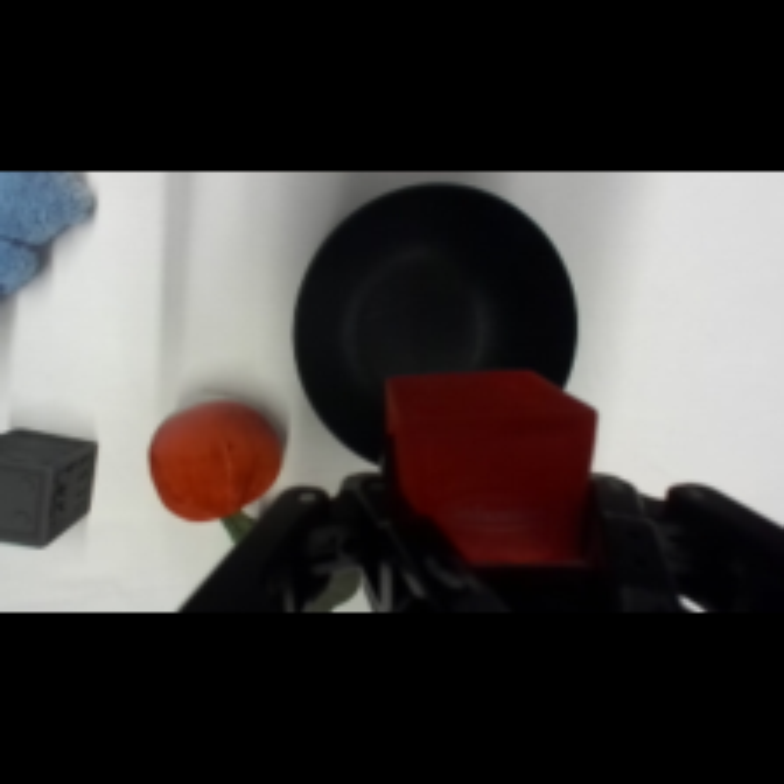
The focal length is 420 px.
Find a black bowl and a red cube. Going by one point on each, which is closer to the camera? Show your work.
Black bowl: at (435, 316), depth ≈ 30.6 cm
Red cube: at (491, 463), depth ≈ 11.0 cm
Comparison: 11.0 < 30.6
Closer: red cube
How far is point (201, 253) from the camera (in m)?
0.289
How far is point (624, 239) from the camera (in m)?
0.319
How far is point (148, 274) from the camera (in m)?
0.287
